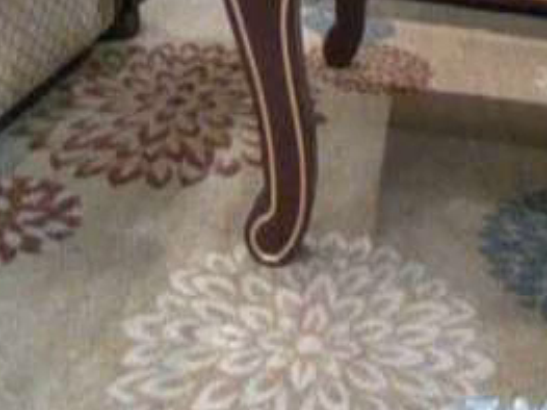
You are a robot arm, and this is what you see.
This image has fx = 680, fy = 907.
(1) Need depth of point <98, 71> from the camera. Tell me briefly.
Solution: 1.510 metres or so.
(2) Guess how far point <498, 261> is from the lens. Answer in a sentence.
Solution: That's 0.974 metres.
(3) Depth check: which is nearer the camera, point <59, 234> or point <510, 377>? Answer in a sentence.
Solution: Point <510, 377> is nearer.
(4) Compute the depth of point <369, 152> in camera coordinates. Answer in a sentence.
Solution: I'd say 1.245 metres.
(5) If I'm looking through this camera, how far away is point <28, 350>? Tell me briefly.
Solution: Somewhere near 0.861 metres.
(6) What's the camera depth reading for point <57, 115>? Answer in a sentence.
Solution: Point <57, 115> sits about 1.347 metres away.
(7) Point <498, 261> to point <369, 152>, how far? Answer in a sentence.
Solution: I get 0.341 metres.
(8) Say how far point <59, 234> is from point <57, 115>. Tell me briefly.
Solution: Roughly 0.340 metres.
